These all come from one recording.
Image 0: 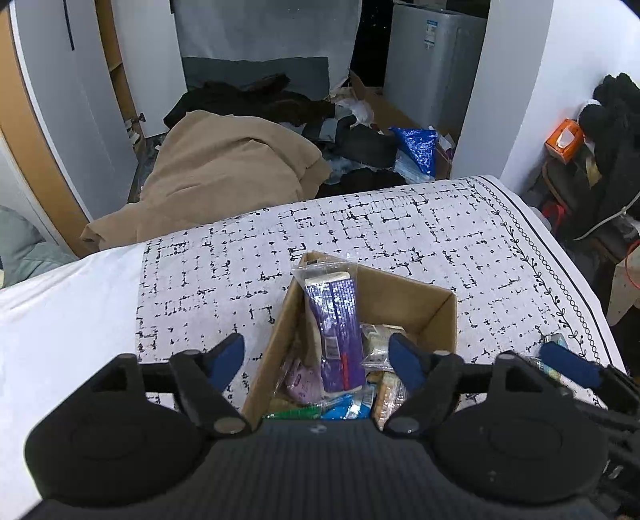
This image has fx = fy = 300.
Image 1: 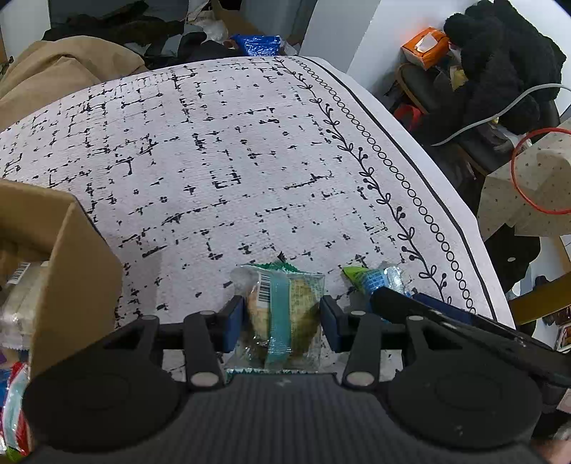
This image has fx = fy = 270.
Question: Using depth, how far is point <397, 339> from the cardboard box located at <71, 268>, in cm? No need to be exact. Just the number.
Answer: 14

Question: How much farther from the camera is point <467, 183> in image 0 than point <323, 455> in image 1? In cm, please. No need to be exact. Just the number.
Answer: 48

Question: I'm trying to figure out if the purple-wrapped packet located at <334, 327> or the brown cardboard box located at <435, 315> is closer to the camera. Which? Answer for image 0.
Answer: purple-wrapped packet

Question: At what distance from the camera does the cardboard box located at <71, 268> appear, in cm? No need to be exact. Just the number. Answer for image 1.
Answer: 9

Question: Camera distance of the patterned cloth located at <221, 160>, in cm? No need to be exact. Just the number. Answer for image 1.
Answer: 23

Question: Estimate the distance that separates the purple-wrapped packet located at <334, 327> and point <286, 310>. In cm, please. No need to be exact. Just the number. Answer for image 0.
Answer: 4

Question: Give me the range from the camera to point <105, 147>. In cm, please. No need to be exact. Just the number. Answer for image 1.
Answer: 21

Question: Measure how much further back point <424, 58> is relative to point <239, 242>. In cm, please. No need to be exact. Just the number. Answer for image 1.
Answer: 38

